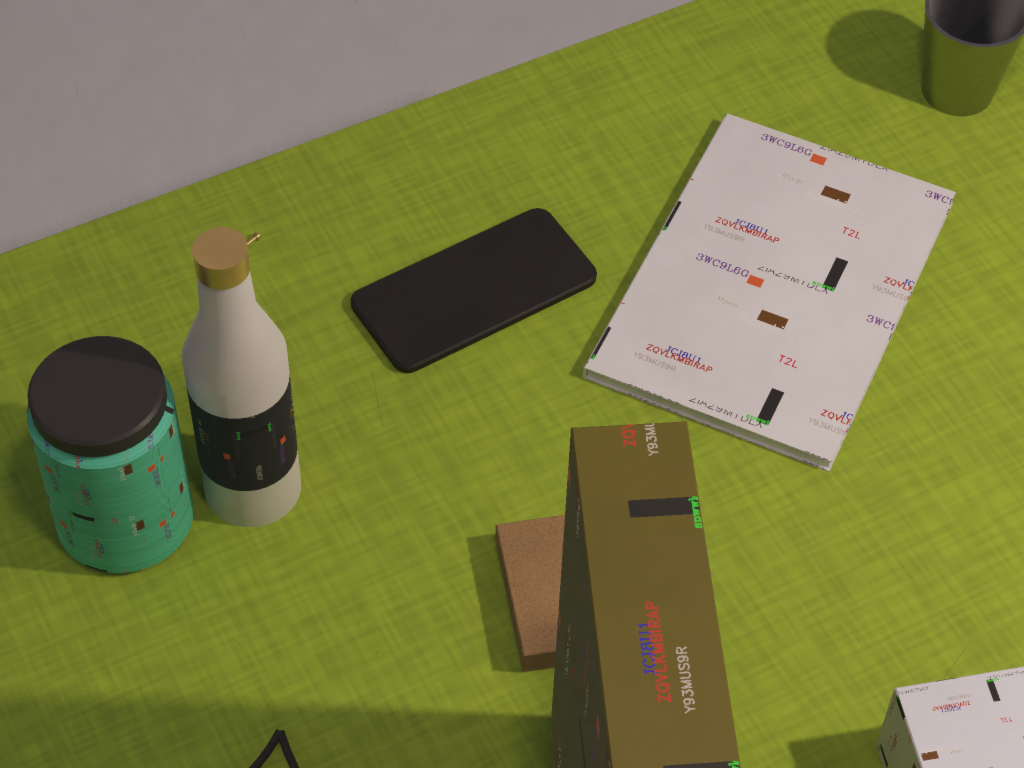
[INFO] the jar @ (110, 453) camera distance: 1.2 metres
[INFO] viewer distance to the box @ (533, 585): 1.3 metres
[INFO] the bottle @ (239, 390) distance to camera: 1.2 metres
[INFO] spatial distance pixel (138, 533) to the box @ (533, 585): 0.2 metres
